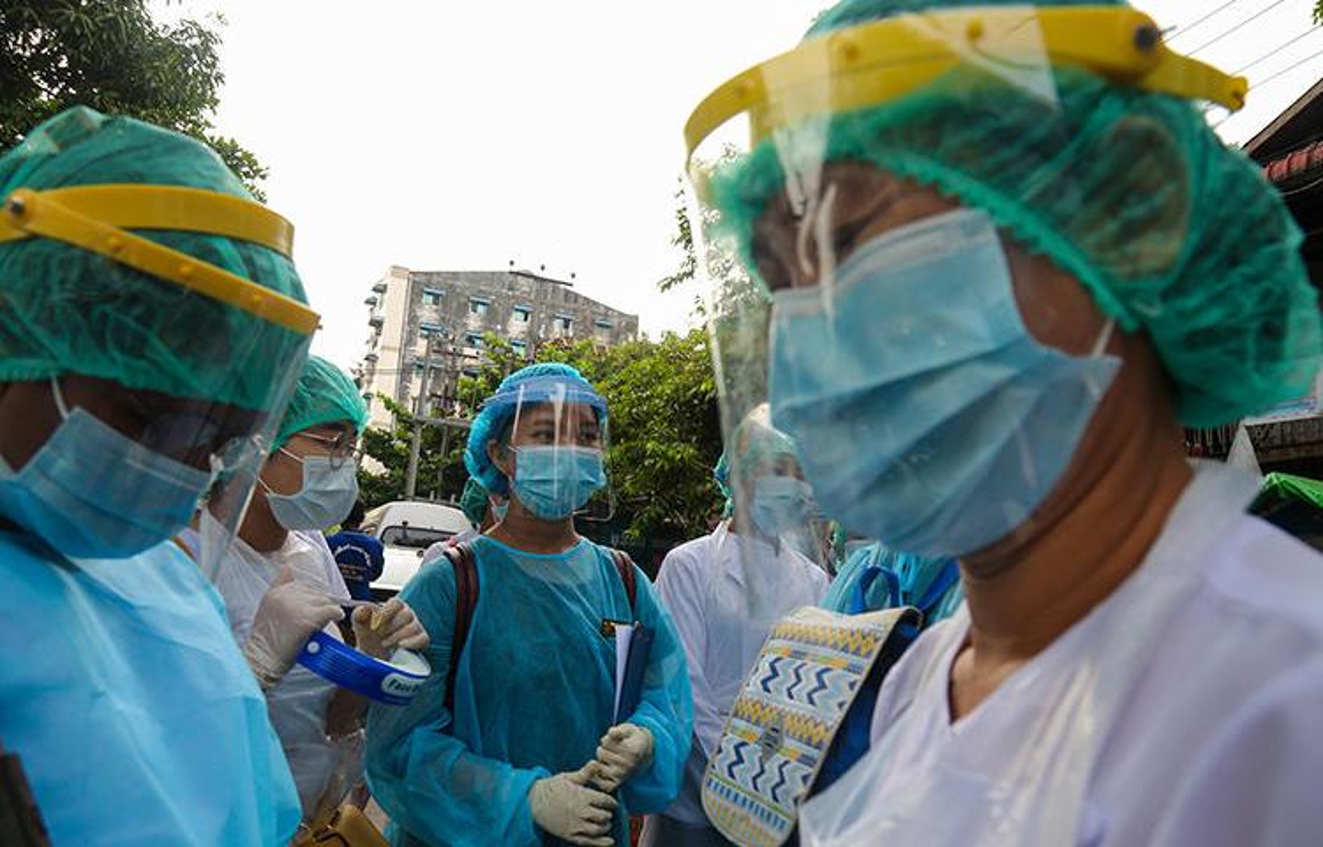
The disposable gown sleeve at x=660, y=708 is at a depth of 88.5 in.
